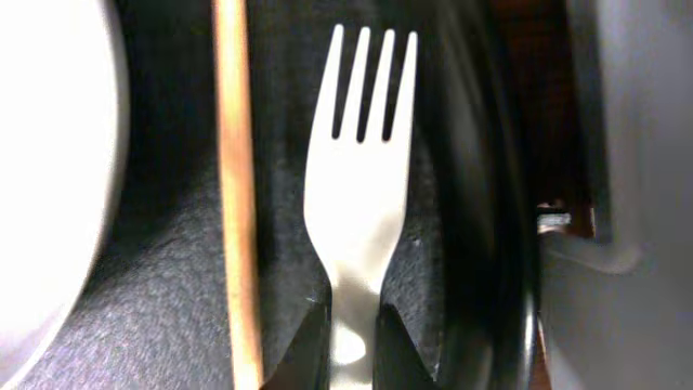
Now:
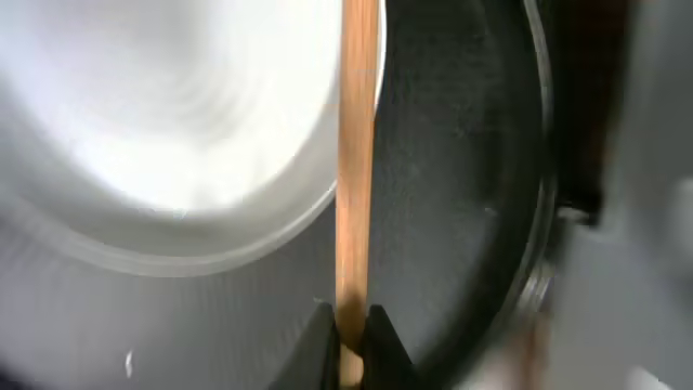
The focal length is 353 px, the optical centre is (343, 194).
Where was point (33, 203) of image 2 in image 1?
out of view
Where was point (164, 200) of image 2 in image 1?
out of view
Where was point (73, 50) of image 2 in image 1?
out of view
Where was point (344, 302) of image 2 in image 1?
moved
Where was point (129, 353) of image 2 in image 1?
out of view
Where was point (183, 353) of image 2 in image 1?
out of view
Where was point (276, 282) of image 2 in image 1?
out of view
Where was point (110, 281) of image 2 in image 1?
out of view
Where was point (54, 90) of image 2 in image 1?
out of view
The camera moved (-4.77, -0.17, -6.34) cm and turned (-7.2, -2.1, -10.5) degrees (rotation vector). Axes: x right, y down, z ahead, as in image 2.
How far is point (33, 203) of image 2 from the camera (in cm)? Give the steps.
Match in image 1: out of view, so can't triangulate
Depth ~ 15.2 cm
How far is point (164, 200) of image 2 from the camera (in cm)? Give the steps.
Match in image 1: out of view, so can't triangulate
Depth ~ 16.4 cm
